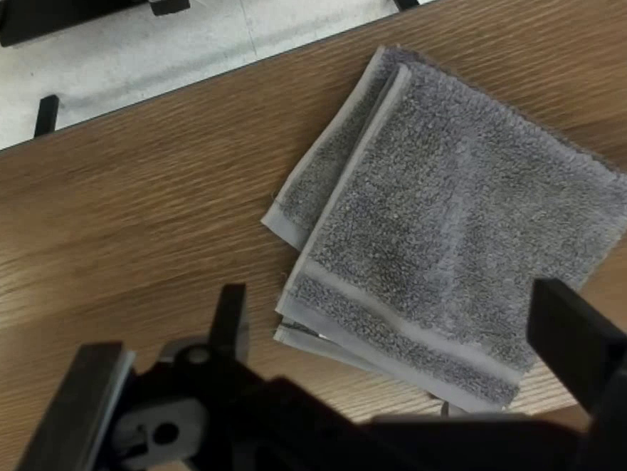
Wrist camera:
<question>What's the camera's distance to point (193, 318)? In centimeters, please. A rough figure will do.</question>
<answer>36</answer>
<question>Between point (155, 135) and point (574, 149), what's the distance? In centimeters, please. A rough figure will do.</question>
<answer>25</answer>
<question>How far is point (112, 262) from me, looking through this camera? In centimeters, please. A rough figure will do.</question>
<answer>35</answer>
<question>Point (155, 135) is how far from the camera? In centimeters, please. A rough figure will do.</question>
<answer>32</answer>
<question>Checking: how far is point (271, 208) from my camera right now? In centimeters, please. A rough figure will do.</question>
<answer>33</answer>
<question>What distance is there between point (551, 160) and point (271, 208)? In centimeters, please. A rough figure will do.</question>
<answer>17</answer>
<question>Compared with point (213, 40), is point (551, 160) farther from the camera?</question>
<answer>no</answer>
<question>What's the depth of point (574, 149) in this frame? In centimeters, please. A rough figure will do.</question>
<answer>30</answer>
